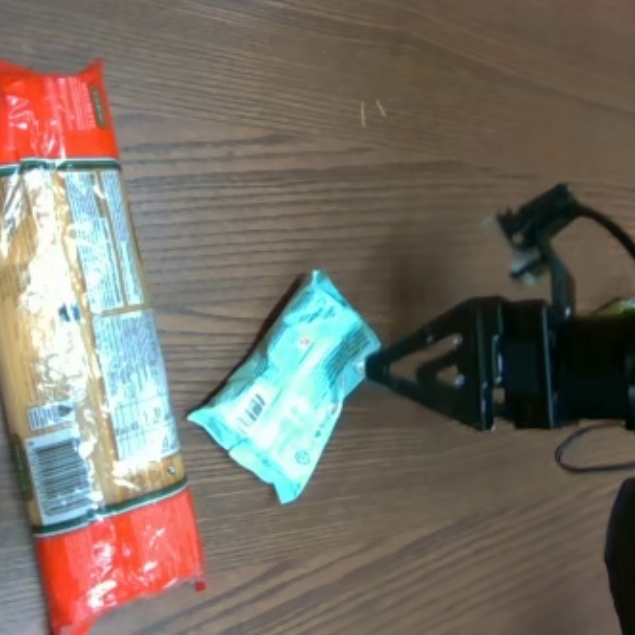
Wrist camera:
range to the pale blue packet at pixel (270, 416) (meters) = 0.372
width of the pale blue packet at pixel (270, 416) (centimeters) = 7.1
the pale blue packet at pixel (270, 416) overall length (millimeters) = 119
